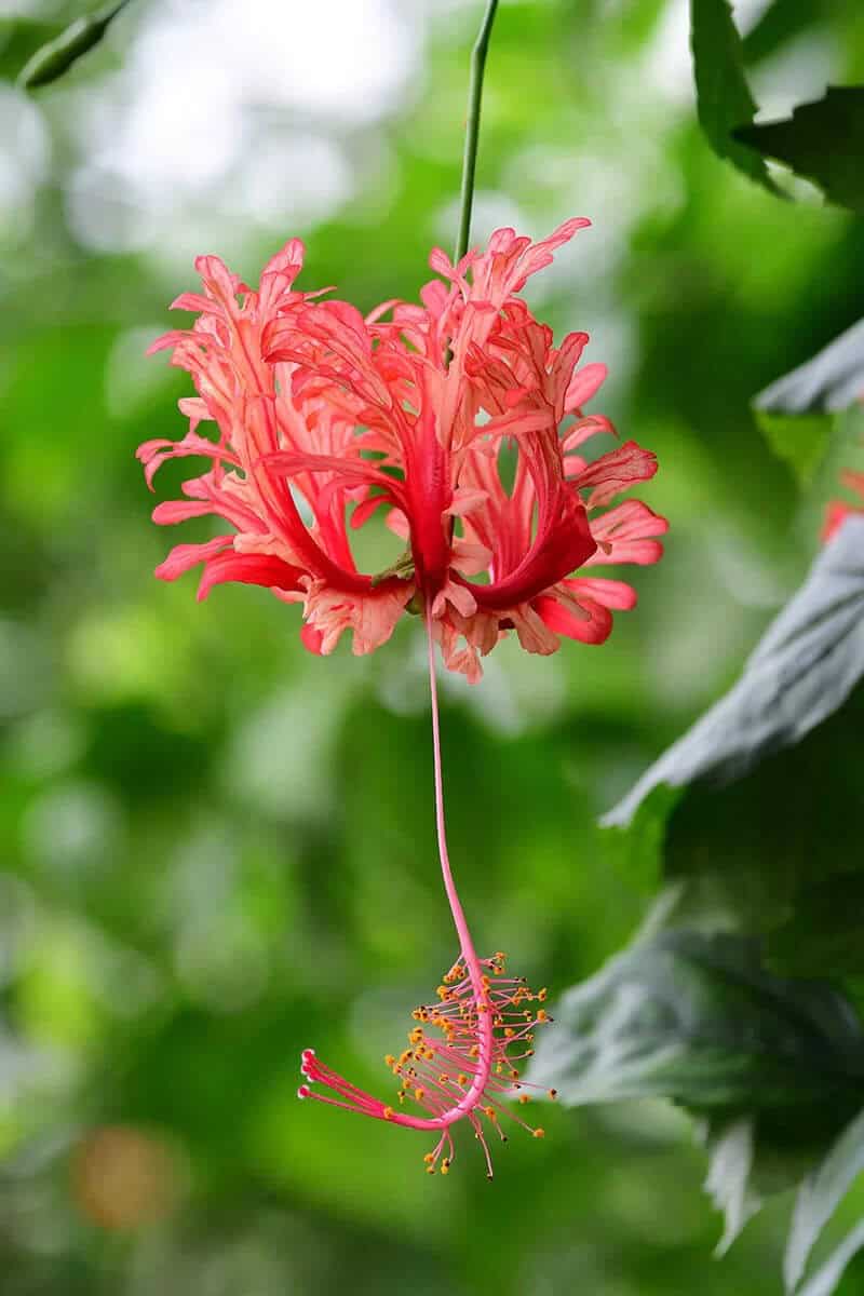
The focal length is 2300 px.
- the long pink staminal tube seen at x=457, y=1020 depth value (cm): 30.6
